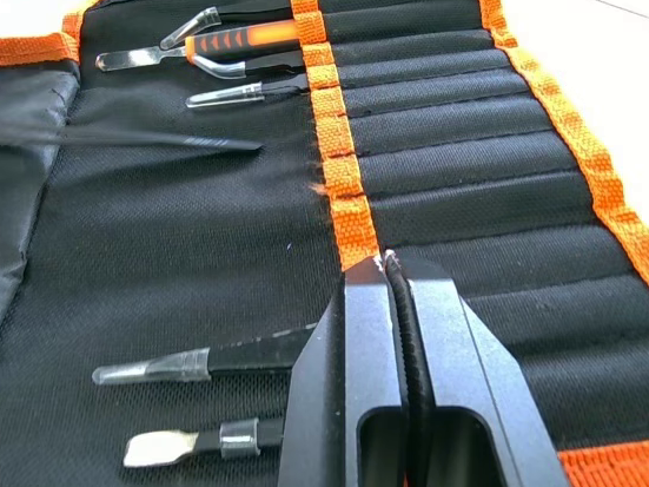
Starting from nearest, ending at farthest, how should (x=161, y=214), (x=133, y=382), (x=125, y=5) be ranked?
(x=133, y=382) < (x=161, y=214) < (x=125, y=5)

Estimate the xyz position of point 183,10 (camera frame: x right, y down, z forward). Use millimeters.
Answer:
(-56, -92, 181)

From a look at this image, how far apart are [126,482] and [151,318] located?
0.125 ft

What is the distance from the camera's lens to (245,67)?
0.17m

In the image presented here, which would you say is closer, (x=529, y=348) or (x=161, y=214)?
(x=529, y=348)

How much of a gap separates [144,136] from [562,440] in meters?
0.15

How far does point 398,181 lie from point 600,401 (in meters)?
0.07

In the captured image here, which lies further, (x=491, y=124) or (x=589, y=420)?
(x=491, y=124)

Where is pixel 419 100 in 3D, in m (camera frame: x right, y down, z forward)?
(0.031, -0.046, 0.148)

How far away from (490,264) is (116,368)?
9.5 cm

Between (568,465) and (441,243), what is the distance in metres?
0.06

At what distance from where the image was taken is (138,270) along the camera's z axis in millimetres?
126

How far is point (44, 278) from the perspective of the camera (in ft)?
0.42

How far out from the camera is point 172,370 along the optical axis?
0.11 m

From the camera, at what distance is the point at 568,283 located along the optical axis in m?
0.11

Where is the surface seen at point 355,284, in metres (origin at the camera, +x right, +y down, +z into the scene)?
(0.005, 0.007, 0.079)

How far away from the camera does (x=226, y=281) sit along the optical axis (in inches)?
4.85

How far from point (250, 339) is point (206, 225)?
0.04 m

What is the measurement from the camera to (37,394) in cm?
11.0

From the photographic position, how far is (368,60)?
16.5 cm

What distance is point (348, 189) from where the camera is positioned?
12.9cm

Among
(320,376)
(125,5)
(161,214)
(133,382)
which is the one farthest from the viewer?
(125,5)

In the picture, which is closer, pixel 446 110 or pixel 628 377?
pixel 628 377
